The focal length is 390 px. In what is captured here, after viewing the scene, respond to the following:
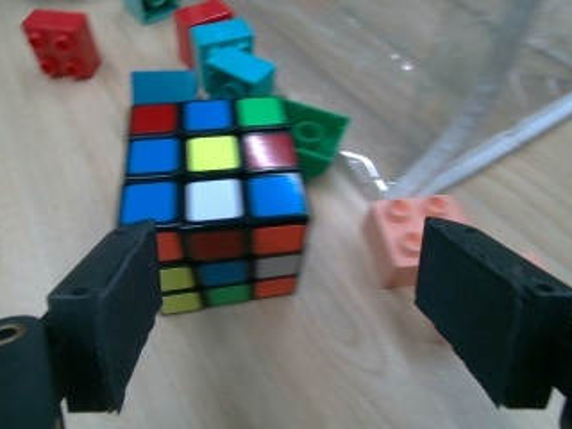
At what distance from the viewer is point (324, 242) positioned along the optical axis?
0.176m

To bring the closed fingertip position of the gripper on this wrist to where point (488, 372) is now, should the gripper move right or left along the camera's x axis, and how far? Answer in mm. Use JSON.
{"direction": "right", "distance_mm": 38}

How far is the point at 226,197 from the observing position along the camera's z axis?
123 millimetres

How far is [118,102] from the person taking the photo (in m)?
0.218

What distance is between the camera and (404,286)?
0.166 m

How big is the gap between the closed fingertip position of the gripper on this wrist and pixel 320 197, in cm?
8.1

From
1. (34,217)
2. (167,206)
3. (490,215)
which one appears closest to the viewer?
(167,206)

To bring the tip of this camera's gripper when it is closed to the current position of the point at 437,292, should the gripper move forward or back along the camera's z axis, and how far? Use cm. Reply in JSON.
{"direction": "back", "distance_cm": 2.0}

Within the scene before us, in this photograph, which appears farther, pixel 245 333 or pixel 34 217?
pixel 34 217

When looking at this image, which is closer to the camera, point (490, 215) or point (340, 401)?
point (340, 401)

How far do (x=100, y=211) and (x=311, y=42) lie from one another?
0.602 feet

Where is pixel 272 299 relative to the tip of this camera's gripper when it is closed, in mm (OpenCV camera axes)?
(-5, 28, 45)

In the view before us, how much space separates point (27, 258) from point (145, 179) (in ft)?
0.253

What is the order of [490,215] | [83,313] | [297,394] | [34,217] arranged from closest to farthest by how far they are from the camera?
1. [83,313]
2. [297,394]
3. [34,217]
4. [490,215]

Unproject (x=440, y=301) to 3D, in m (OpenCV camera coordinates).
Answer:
(0.035, 0.020, 0.091)

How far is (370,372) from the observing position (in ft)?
0.475

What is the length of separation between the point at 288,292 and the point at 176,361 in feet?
0.164

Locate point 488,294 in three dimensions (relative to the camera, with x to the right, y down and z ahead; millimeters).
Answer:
(38, 15, 76)

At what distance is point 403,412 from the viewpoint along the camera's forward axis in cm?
13.8

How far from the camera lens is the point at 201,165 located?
0.131 metres

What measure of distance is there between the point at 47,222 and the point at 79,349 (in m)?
0.132

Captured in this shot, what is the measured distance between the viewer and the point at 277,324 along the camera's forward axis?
0.498 ft

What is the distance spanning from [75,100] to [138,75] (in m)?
0.058

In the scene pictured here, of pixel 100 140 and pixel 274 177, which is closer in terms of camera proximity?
pixel 274 177

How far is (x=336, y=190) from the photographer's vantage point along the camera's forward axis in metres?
0.194

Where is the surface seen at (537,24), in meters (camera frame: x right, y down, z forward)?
(0.190, -0.145, 0.309)

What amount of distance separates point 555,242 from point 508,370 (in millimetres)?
144
